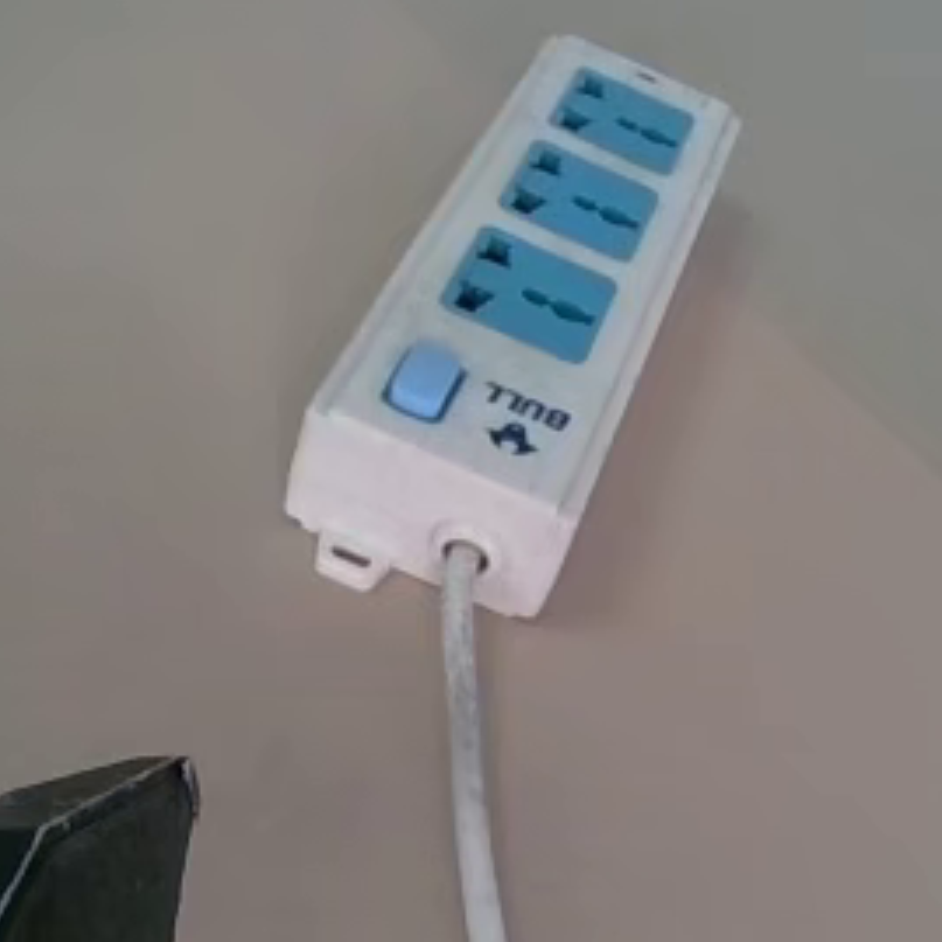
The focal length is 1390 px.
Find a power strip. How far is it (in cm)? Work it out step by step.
Position in the image: (463, 421)
Edge pixels: (391, 282), (634, 382)
Span in the image = √((634 − 391)² + (382 − 282)²) = 263 px
Physical span ≈ 5.6 cm
Distance = focal length × physical span / span in the image = 1390 × 5.6 / 263 = 29.6 cm
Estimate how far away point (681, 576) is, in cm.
34.0
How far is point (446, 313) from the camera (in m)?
0.290
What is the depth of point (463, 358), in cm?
28.3
